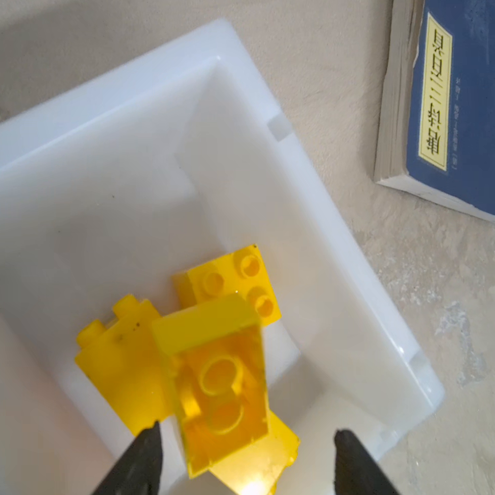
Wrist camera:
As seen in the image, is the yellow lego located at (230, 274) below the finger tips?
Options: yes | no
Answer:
no
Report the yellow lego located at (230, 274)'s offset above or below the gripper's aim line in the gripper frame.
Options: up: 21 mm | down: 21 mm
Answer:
up: 21 mm
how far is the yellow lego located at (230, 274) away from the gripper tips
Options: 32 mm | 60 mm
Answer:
60 mm
